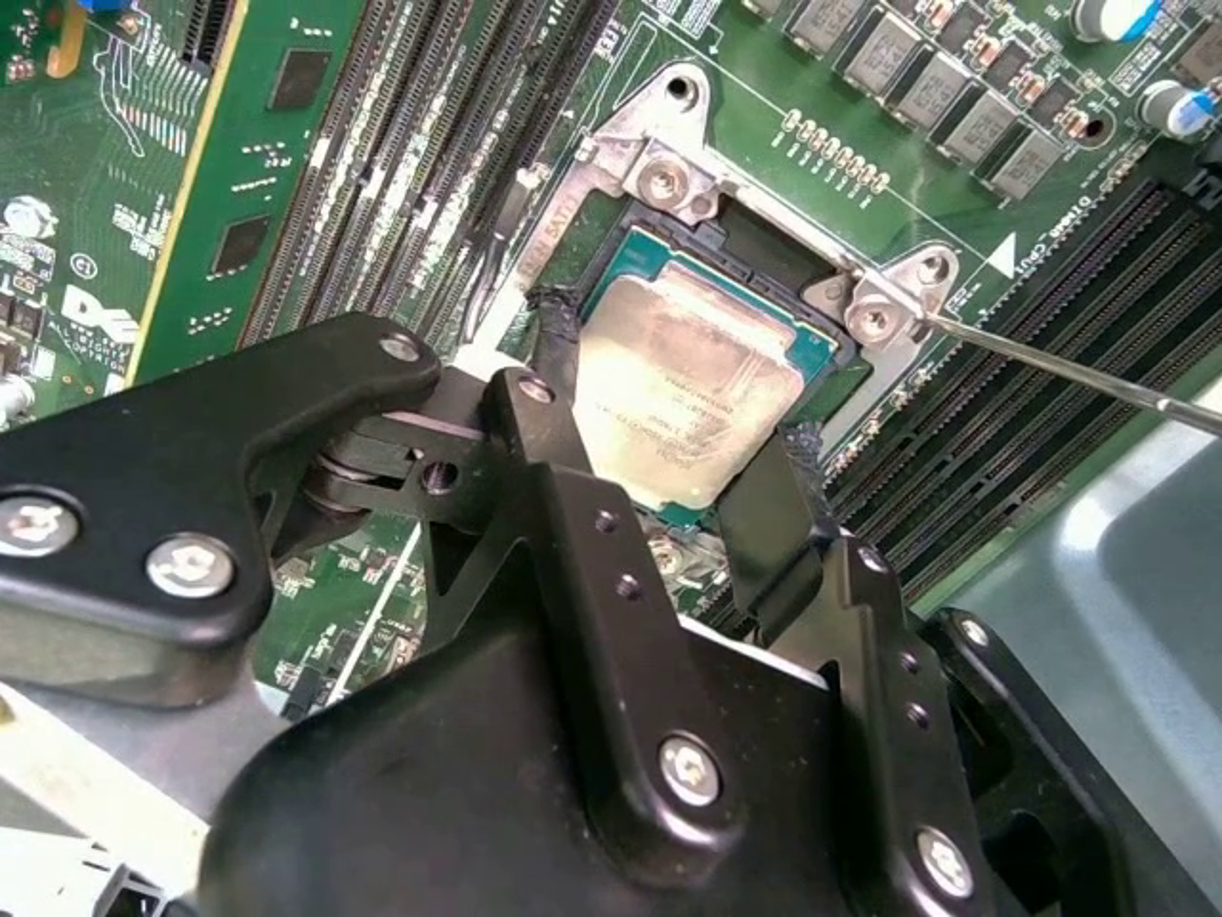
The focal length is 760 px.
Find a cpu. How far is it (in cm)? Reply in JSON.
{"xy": [697, 365], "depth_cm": 14.3}
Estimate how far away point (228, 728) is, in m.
0.061
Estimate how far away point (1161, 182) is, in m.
0.124
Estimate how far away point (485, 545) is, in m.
0.097
